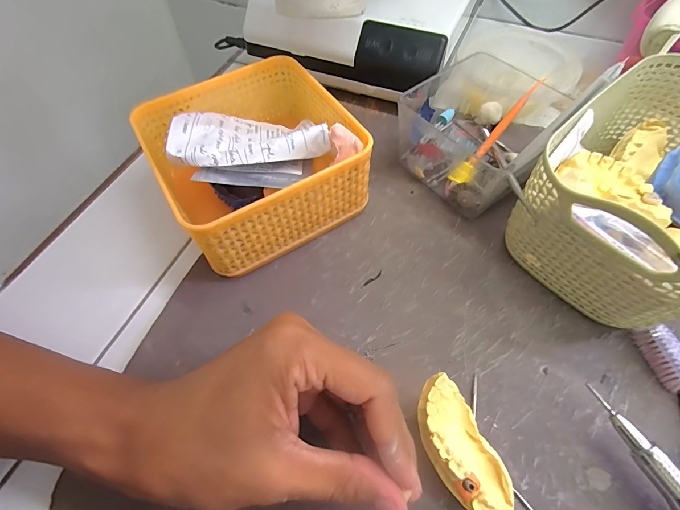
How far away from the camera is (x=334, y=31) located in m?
0.296

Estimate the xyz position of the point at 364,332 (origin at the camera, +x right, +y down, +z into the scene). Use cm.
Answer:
(1.6, 5.0, 22.2)

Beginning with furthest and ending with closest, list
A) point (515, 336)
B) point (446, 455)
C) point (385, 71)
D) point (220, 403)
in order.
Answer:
point (385, 71)
point (515, 336)
point (446, 455)
point (220, 403)

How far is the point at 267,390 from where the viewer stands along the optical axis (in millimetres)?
138

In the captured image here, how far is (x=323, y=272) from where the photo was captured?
244 mm

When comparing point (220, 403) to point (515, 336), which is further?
point (515, 336)

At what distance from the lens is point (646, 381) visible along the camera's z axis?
0.668 feet

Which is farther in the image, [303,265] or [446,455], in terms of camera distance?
[303,265]

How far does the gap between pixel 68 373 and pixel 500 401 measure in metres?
0.233

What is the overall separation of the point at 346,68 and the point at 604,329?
0.286m

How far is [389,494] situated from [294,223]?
0.158 metres

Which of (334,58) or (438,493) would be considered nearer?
(438,493)

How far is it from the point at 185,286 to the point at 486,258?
21.5 centimetres

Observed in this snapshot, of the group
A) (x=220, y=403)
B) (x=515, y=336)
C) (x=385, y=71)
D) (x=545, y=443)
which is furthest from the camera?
(x=385, y=71)

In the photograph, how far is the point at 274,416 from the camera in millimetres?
141

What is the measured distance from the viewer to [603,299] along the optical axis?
0.196 meters

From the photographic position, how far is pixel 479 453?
0.571 feet

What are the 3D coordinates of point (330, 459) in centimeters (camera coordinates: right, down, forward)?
(-0.4, 8.6, 14.5)

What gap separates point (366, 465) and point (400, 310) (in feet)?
0.335

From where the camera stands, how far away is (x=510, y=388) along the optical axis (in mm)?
203

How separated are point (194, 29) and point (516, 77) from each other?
0.516 metres

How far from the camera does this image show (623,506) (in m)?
0.174

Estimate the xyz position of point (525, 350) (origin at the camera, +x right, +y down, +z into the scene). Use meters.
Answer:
(0.116, 0.059, 0.214)
